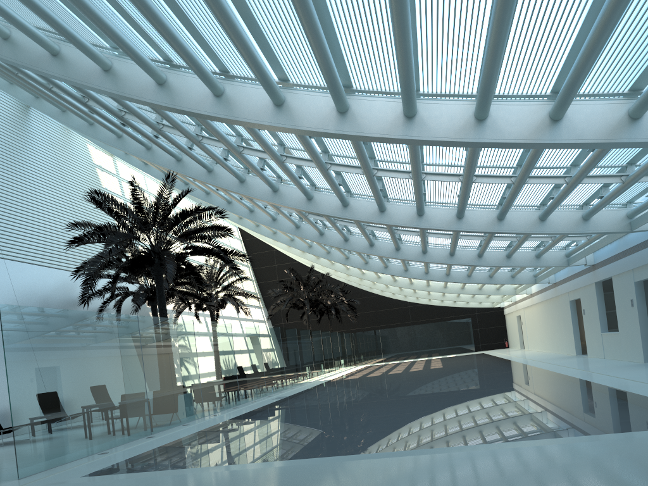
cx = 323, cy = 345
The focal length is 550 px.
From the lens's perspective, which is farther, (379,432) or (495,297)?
(495,297)

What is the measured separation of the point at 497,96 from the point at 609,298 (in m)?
15.1

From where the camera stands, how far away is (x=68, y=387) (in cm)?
958

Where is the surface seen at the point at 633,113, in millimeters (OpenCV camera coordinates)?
(3918, -2942, 6993)

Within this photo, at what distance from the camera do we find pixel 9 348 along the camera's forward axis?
8.36 meters

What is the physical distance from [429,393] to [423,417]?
435 cm

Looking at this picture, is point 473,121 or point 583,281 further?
point 583,281

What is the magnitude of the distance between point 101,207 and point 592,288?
16.0 meters

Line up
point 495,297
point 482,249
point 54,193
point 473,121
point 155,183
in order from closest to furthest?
point 473,121 < point 482,249 < point 54,193 < point 155,183 < point 495,297

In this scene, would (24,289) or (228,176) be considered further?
(24,289)

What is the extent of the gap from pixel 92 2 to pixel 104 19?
648mm

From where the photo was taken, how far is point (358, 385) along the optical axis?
21.2 meters

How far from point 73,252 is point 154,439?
45.5 feet

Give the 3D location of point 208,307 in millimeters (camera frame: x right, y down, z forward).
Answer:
(-5765, -1887, 27543)

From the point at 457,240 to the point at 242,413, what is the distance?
8150mm

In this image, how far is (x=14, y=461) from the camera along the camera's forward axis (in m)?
10.4

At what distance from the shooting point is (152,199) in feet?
104

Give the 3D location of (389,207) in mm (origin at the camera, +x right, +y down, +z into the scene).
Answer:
(1642, -3470, 13829)

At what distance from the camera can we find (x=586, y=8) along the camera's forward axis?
95.1ft

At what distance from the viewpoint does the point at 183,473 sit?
7270mm

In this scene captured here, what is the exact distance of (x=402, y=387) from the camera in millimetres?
17415

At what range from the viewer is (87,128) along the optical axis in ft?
50.7

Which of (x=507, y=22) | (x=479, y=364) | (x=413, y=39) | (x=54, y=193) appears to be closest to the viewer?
(x=507, y=22)
